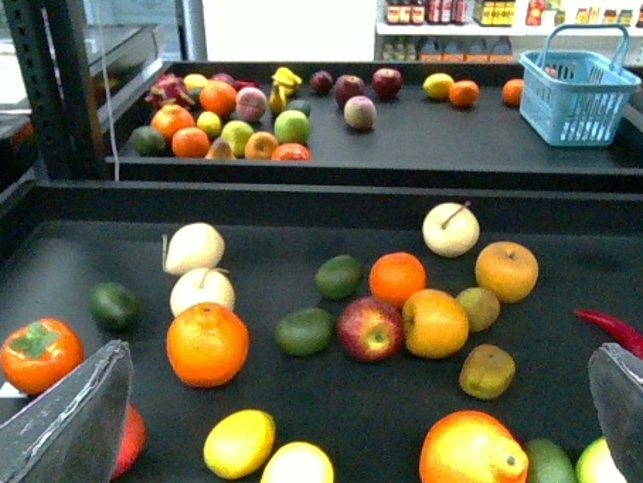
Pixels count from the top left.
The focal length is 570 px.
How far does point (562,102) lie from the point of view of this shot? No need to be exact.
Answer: Approximately 1308 millimeters.
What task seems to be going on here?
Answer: Probably picking or sorting fruit
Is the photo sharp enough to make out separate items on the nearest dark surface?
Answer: Yes, the individual items there are clear enough to tell apart, though the image is a little soft.
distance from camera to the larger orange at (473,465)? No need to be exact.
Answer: Approximately 506 millimeters.
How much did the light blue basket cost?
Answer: The photo doesn't show a price, so I can't tell what the basket cost.
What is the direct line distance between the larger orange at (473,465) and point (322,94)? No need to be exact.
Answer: Approximately 1392 millimeters.
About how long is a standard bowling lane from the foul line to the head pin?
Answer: It is about 18 meters, or 60 feet, long.
